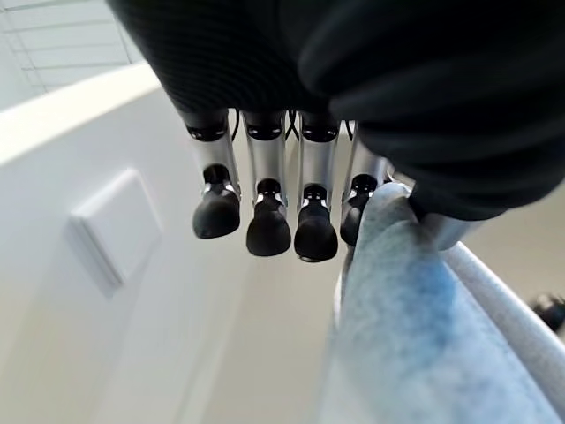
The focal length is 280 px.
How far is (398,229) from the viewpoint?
0.082m

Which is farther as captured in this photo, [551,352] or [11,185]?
[11,185]

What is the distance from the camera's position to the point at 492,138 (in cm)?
5.3

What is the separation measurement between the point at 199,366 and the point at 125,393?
0.673ft

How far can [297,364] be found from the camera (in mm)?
585

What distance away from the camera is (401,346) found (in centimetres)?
5.6

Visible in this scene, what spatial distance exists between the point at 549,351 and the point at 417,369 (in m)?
0.056

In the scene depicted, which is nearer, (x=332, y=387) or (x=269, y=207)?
(x=332, y=387)

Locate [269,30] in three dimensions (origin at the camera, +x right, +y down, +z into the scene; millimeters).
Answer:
(-4, -44, 62)

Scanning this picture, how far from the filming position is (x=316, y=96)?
0.255 feet

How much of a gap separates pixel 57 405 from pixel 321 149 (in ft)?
0.968

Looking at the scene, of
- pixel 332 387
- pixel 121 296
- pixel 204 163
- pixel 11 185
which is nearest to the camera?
pixel 332 387

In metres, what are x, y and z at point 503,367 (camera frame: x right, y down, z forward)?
(0.040, 0.026, 0.051)

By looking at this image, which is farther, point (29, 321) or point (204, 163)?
point (29, 321)

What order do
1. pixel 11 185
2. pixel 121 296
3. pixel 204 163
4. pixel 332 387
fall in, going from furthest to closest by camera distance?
pixel 121 296 → pixel 11 185 → pixel 204 163 → pixel 332 387

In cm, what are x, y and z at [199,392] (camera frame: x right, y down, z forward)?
(-16.7, 30.7, 51.7)

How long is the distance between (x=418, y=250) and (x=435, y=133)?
0.030 meters

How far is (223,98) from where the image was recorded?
0.081 metres

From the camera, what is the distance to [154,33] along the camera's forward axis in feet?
0.211

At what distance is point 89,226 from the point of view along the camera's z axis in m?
0.244

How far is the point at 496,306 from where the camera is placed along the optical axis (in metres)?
0.084

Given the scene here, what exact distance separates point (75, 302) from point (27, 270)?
0.179 ft
